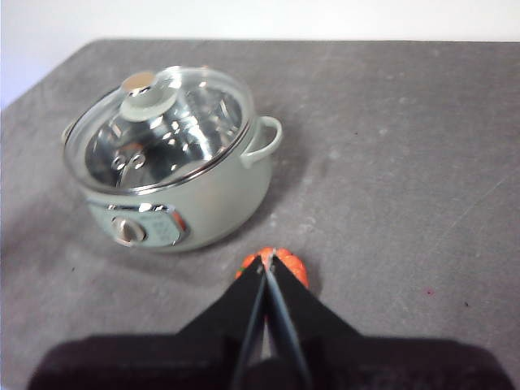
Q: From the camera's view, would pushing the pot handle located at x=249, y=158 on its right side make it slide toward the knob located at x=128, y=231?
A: yes
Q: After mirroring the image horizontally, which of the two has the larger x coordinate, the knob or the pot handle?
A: the knob
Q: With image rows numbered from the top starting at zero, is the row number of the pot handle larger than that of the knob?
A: no
